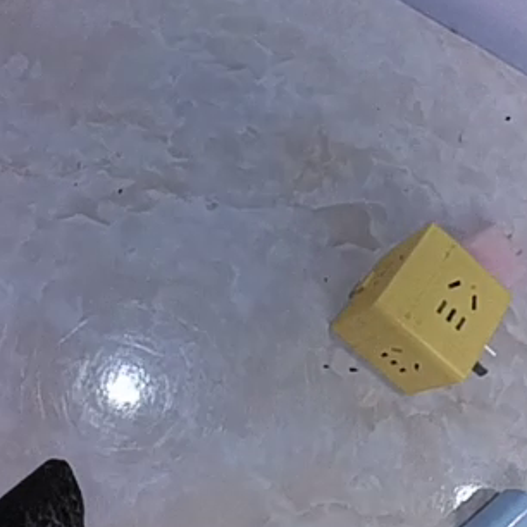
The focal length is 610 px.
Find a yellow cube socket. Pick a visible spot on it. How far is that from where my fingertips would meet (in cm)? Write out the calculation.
Where the fingertips would meet: at (340, 494), depth: about 9.4 cm
Yellow cube socket: at (433, 309), depth: about 28.1 cm
Forward = object depth - fingertip depth = 28.1 - 9.4 = 18.7 cm
Right of the fingertips: about 4.6 cm
Down from the fingertips: about 0.4 cm
Straight-line distance = sqrt(forward^2 + right^2 + down^2) = sqrt(18.7^2 + 4.6^2 + 0.4^2) = 19.3 cm
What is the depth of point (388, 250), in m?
0.355
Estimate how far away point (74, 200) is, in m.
0.298
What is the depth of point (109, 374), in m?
0.270
